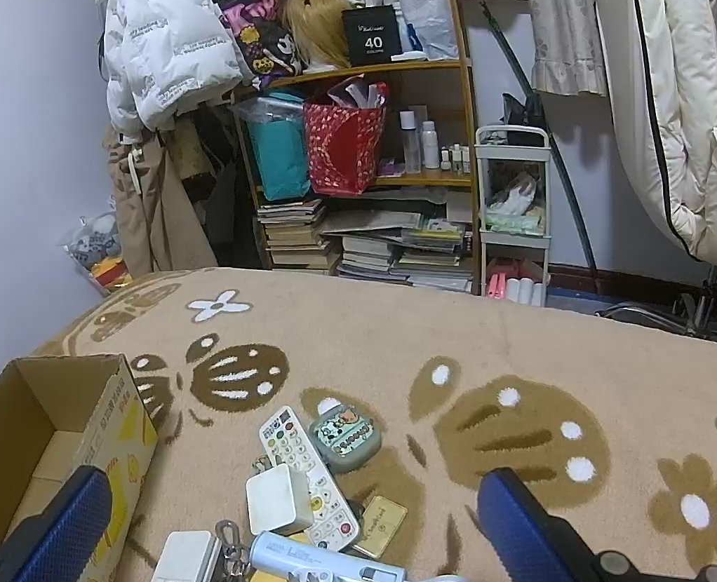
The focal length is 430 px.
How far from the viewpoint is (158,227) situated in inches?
50.69

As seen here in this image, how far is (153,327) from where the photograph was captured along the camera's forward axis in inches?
22.71

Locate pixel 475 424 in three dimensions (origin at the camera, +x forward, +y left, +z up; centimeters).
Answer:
(37.4, -11.0, -11.9)

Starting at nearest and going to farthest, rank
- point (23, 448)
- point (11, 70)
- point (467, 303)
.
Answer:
point (23, 448)
point (467, 303)
point (11, 70)

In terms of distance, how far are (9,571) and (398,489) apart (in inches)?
12.45

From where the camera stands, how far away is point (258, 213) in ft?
4.32

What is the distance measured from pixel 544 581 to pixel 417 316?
48.1cm

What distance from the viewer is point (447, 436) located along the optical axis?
1.208ft

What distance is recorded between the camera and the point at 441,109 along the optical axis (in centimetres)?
121.6

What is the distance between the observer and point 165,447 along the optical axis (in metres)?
0.38

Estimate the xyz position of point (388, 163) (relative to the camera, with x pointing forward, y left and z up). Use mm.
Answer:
(1206, -92, 367)

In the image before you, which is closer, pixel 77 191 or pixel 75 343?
pixel 75 343

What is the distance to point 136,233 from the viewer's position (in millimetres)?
1256

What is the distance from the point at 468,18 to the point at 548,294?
0.92 metres

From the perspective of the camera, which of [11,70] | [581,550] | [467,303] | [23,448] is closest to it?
[581,550]

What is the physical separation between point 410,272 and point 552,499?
1.04 metres

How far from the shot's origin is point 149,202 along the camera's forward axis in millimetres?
1232

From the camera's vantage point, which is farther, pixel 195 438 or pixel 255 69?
pixel 255 69

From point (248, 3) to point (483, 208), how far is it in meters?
0.86

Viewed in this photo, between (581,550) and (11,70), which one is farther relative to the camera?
(11,70)

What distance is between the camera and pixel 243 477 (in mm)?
342

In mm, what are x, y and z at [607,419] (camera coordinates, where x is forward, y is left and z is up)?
(354, -245, -112)

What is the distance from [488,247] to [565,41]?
0.64 m
